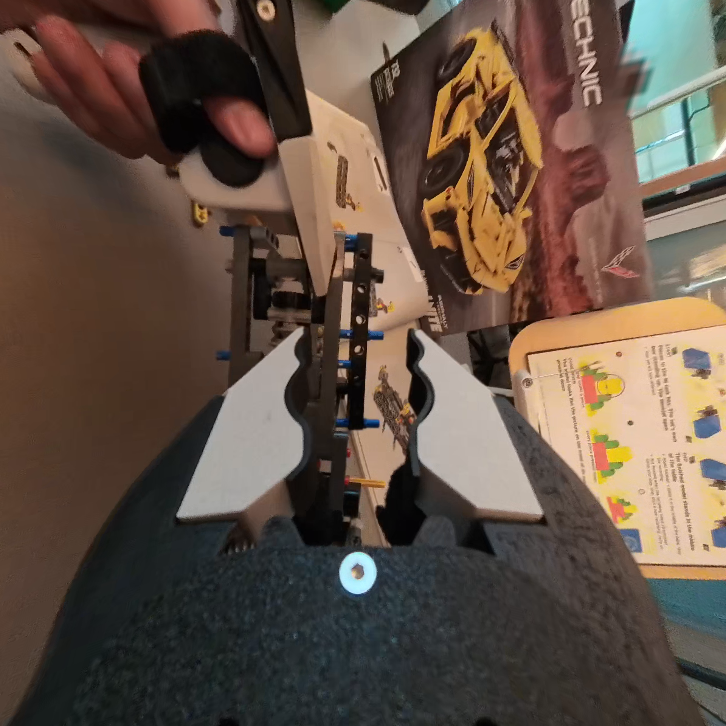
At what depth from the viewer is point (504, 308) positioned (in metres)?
0.398

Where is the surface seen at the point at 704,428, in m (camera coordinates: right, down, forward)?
(0.403, 0.077, 0.359)

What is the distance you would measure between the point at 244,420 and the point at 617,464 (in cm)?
47.7

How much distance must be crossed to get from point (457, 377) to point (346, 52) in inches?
19.95

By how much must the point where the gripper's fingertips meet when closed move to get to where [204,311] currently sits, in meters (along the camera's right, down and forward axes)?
(-0.112, -0.022, 0.064)

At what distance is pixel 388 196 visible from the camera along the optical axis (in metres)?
0.432

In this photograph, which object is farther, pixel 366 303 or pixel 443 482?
pixel 366 303

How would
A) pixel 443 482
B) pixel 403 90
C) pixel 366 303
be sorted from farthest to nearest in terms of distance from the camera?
pixel 403 90, pixel 366 303, pixel 443 482

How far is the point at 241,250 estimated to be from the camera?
0.500 ft

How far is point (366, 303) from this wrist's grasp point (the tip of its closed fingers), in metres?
0.017

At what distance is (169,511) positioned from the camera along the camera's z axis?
0.062 m

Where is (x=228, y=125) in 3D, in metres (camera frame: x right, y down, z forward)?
(-0.051, -0.091, 0.116)

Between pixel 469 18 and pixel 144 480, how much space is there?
0.540 meters

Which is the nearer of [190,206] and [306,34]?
[190,206]

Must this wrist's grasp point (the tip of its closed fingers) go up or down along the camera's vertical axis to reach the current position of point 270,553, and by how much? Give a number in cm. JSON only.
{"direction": "down", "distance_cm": 4.8}

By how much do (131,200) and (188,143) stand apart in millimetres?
96

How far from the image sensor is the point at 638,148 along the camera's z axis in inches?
118.37

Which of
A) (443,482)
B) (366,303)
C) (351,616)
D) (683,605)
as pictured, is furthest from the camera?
(683,605)

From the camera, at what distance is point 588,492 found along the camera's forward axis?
0.217ft

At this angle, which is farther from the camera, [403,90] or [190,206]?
[403,90]

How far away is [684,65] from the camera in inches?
102.09

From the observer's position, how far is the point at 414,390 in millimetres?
106

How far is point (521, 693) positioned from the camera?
3.8cm

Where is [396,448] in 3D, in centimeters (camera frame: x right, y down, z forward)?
(4.1, 10.6, 37.8)

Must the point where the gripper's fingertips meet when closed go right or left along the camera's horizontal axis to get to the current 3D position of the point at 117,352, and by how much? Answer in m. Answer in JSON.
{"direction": "left", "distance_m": 0.140}

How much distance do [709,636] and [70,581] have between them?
5.195m

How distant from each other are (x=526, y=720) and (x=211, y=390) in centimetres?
21.8
